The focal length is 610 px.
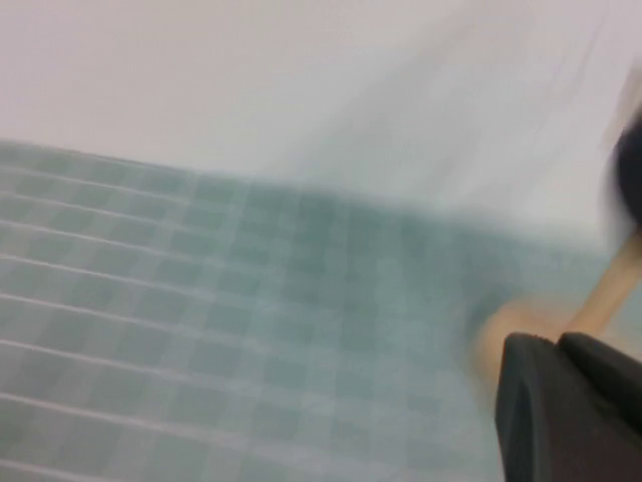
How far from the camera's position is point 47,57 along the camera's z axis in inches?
21.37

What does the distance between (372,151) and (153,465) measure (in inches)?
13.83

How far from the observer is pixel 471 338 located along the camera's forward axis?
47.8 cm

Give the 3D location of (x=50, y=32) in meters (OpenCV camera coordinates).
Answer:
(-0.229, -0.188, 0.531)

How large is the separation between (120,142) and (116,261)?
6.25 inches

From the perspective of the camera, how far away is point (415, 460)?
0.37 meters

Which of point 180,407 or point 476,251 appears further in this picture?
point 476,251

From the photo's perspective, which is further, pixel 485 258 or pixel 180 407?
pixel 485 258

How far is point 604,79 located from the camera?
1.738ft

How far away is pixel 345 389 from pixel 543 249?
12.23 inches

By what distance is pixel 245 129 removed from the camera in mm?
568

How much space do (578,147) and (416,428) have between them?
1.059 feet

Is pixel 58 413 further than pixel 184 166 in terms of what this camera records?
No

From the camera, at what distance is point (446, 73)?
20.98 inches

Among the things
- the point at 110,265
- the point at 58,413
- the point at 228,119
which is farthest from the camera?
the point at 228,119

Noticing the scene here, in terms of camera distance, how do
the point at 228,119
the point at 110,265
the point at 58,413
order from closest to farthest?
the point at 58,413, the point at 110,265, the point at 228,119

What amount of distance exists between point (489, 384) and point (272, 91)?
1.014ft

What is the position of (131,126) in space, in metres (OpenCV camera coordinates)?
(-0.171, -0.115, 0.573)

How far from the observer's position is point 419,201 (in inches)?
23.61

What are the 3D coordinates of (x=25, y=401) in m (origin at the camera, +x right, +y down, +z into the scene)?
(-0.163, 0.086, 0.347)

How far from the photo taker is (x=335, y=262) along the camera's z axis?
1.732 feet

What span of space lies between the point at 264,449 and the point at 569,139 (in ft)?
1.30

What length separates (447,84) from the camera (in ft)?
1.76
